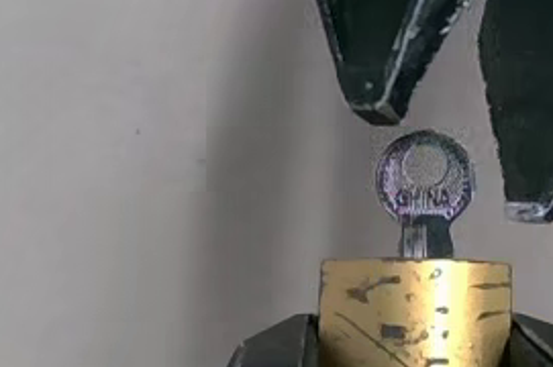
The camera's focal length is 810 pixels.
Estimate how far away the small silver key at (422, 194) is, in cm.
10.8
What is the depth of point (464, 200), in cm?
10.2
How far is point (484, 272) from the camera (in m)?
0.090
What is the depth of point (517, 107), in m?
0.101
